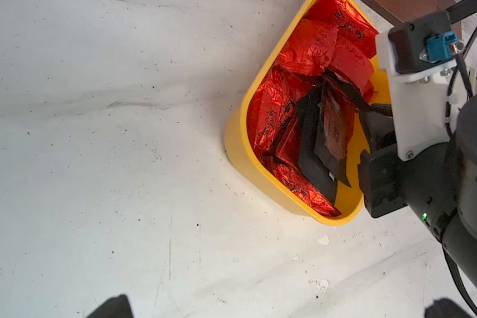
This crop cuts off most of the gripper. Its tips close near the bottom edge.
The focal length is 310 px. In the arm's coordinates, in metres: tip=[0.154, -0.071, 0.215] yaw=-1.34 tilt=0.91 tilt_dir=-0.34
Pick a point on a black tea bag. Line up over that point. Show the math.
Black tea bag: at (310, 143)
Going straight down, the gripper lands at: (144, 263)
Gap right in the image ≈ 0.126 m
Gap up in the image ≈ 0.100 m
Image right, in the arm's axes = (cos(yaw), sin(yaw)) = (cos(-1.34), sin(-1.34)) = (0.229, -0.973)
Image up, in the arm's axes = (-sin(yaw), cos(yaw)) = (0.973, 0.229)
Move = gap right · image right + gap up · image up = 0.126 · (0.229, -0.973) + 0.100 · (0.973, 0.229) = (0.126, -0.100) m
Goal = tip + move = (0.154, -0.071) + (0.126, -0.100) = (0.280, -0.171) m
Length of the move = √(0.126² + (-0.100)²) = 0.161 m
Lined up before moving (within 0.02 m)? 0.161 ≥ 0.02, so no
